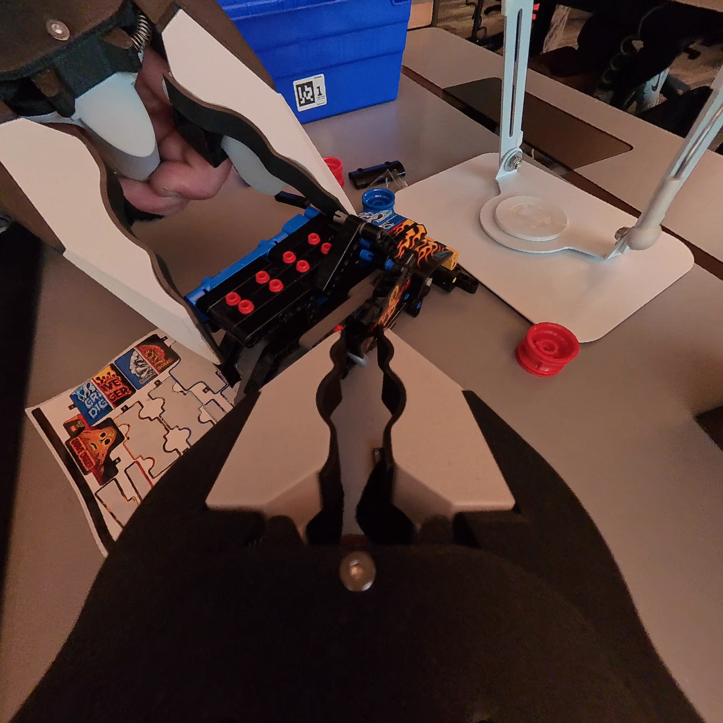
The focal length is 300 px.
From the camera's viewpoint, the farther of the spot at pixel x=289, y=401 and the spot at pixel x=682, y=476 is the spot at pixel x=682, y=476.
Depth comparison of the spot at pixel x=36, y=173 and the spot at pixel x=417, y=199: the farther is the spot at pixel x=417, y=199.
From the viewpoint of this photo, the spot at pixel x=253, y=498 is 64 millimeters away.
As far as I can tell, the spot at pixel x=700, y=138 is 155 millimeters from the camera.
The spot at pixel x=289, y=401 and the spot at pixel x=682, y=476 sit about 217 millimeters from each other.
The spot at pixel x=713, y=560 has a depth from the camera of 146 millimeters.
